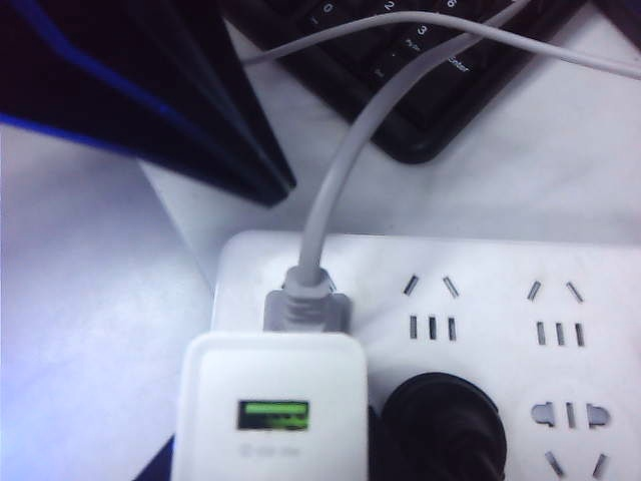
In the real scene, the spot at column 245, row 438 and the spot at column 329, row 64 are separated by 0.178 m, point to point.
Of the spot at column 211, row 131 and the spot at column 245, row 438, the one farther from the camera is the spot at column 211, row 131.
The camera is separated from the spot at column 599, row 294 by 0.167 m.
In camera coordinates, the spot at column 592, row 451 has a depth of 0.150 m.
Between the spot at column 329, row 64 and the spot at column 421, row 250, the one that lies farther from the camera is the spot at column 329, row 64.
